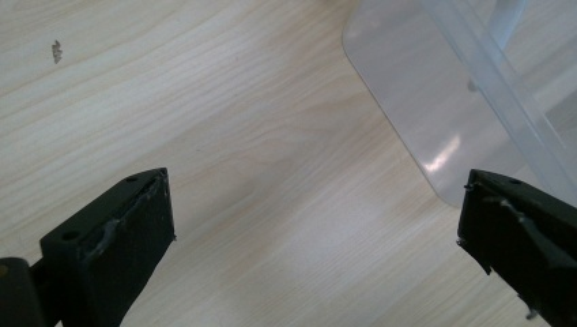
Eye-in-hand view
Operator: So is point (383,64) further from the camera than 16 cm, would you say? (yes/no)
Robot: Yes
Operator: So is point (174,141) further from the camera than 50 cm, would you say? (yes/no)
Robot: No
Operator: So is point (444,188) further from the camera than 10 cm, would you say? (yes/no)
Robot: Yes
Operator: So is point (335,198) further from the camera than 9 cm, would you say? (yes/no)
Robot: Yes
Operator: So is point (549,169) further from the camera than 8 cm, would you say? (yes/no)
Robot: Yes
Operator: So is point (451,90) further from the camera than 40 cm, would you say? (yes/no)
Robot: No
